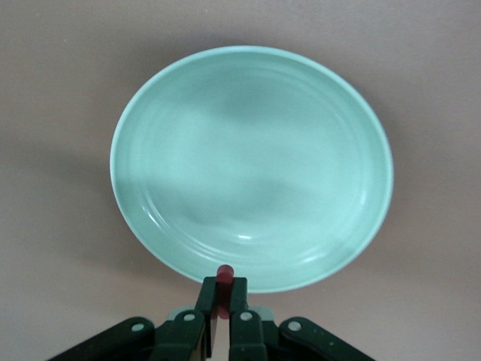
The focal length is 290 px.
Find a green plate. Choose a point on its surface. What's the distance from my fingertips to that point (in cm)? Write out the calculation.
Where the fingertips would meet: at (224, 293), depth ~ 16.4 cm
Green plate: at (251, 167), depth ~ 22.2 cm
Forward = object depth - fingertip depth = 22.2 - 16.4 = 5.8 cm
Right of the fingertips ~ 1.7 cm
Down from the fingertips ~ -7.5 cm
Total distance = sqrt(forward**2 + right**2 + down**2) = sqrt(5.8**2 + 1.7**2 + (-7.5)**2) = 9.6 cm
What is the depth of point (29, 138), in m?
0.23
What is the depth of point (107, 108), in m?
0.21
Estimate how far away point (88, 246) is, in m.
0.28
